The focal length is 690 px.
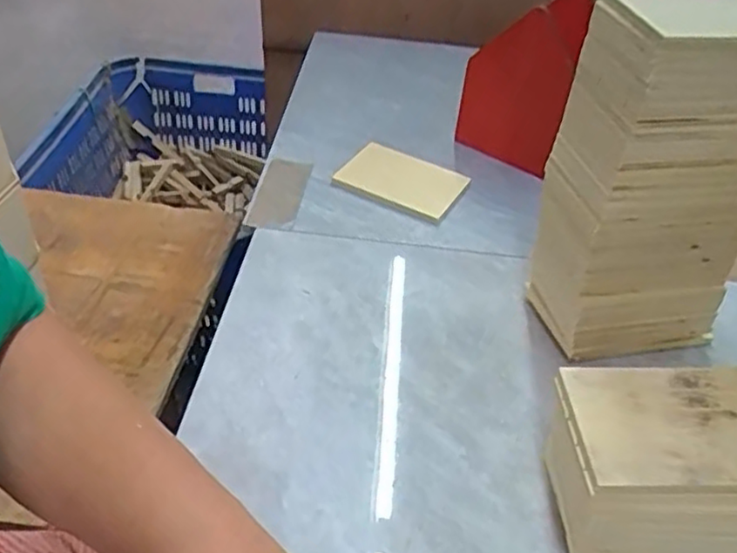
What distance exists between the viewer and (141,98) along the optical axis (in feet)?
5.288

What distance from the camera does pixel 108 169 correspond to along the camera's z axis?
4.977 ft

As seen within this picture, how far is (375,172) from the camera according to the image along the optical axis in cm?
62.8

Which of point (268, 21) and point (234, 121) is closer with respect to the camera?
point (268, 21)

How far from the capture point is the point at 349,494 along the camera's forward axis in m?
0.396

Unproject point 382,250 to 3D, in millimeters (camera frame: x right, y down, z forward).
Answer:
(12, -21, 564)

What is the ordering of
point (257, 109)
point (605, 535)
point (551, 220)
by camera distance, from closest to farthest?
point (605, 535)
point (551, 220)
point (257, 109)

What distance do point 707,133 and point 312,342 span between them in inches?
10.95

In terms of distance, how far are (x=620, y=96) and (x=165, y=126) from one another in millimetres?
1403

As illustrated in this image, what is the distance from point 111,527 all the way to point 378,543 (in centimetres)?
15.7

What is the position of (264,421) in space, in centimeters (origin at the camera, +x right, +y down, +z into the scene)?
(-6.5, 9.0, 42.9)

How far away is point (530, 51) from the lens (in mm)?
695

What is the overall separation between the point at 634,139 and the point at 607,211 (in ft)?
0.157

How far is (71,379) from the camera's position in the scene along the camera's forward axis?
1.009ft

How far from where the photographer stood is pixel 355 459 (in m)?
0.415

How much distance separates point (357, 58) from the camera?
32.58 inches

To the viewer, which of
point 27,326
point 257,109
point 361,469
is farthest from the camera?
point 257,109

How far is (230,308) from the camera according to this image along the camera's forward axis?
49.4cm

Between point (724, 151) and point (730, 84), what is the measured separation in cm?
5.5

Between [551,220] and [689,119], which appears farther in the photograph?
[551,220]

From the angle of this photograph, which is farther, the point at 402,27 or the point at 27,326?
the point at 402,27

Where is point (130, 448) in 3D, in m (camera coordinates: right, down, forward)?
(-0.101, 0.073, 0.292)

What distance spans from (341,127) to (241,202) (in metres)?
0.974
